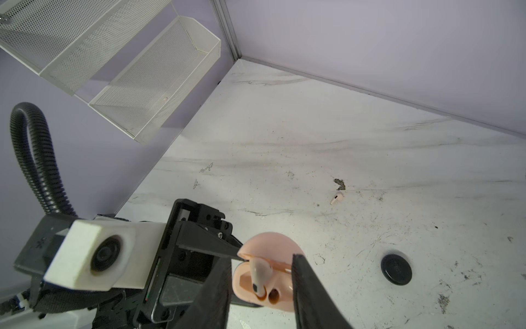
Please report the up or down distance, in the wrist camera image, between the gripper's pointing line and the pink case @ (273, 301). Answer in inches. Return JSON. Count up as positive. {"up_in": -1.4}
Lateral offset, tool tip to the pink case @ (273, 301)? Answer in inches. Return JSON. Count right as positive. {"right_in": 0.3}
